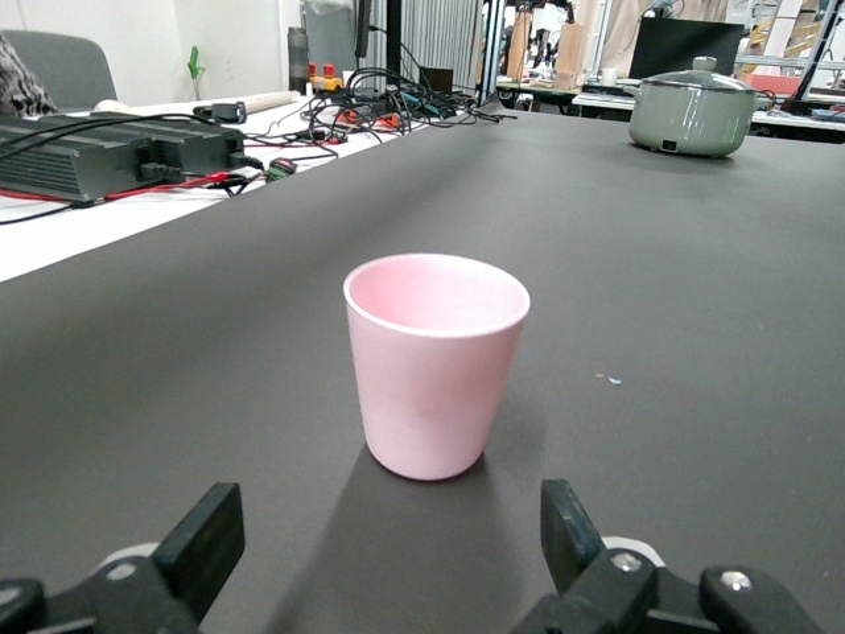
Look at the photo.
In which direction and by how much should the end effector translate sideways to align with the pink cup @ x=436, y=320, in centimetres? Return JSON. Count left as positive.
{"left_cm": -1.5}

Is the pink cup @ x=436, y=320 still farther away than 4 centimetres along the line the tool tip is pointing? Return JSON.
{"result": true}

